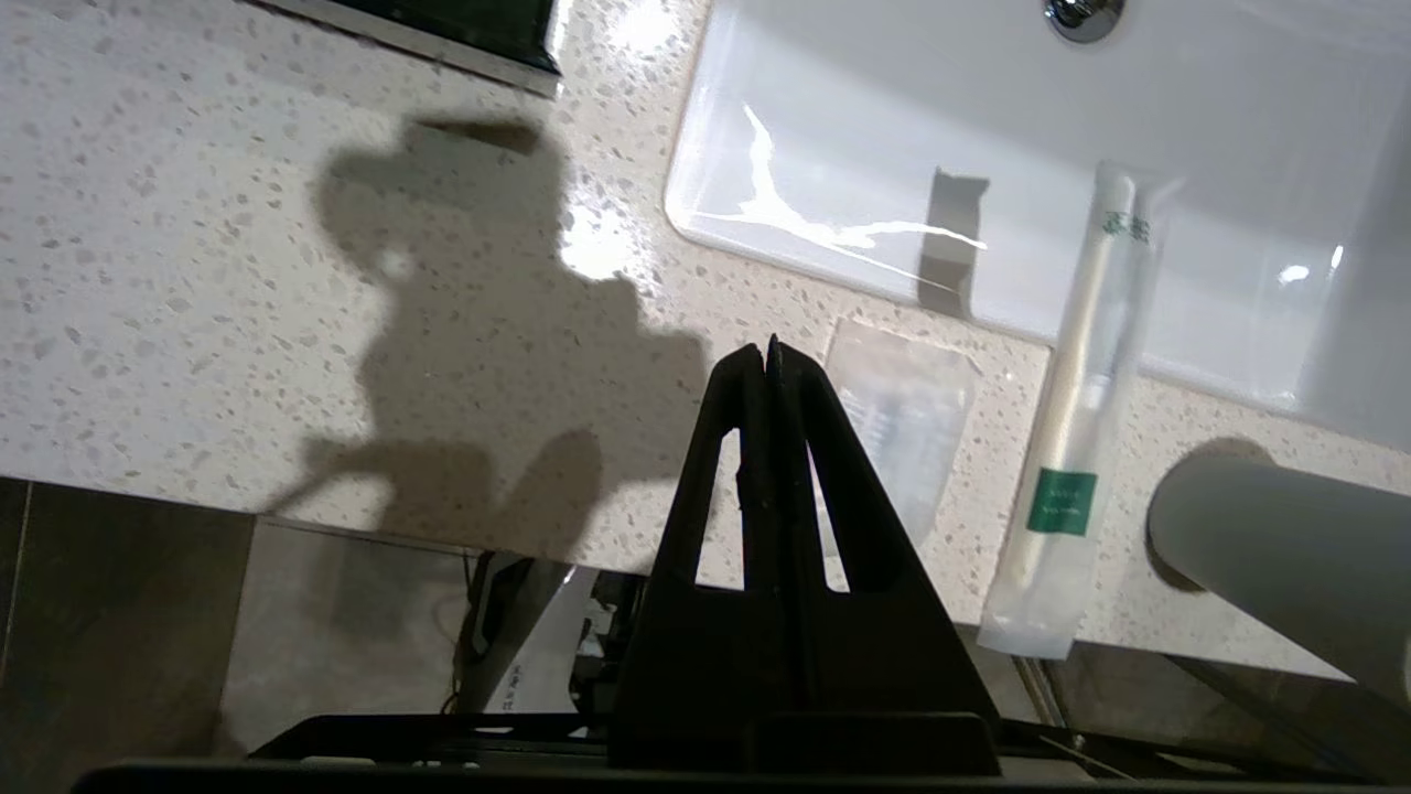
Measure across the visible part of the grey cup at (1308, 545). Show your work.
Actual size ≈ 6.3 cm
Opposite edges: (1267, 626), (1342, 481)
Size in pixels = √((1342 - 1267)² + (626 - 481)²) = 163 px
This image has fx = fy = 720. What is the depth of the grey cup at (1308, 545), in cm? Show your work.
Distance from the camera = focal length × actual size / size in pixels = 720 × 6.3 / 163 = 27.8 cm
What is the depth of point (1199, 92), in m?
0.438
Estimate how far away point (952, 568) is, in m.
0.318
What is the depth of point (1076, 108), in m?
0.428
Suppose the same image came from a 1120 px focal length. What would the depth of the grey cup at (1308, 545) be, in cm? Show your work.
Distance from the camera = focal length × actual size / size in pixels = 1120 × 6.3 / 163 = 43.3 cm
